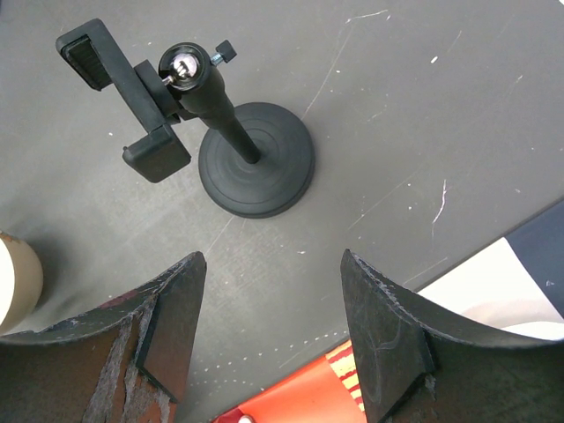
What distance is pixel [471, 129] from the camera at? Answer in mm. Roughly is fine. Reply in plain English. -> Around 313 mm.
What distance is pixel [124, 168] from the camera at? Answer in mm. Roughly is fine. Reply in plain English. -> Around 359 mm.
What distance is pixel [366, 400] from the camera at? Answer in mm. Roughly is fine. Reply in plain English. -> Around 108 mm.
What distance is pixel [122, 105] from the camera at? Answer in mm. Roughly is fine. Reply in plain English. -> Around 367 mm.
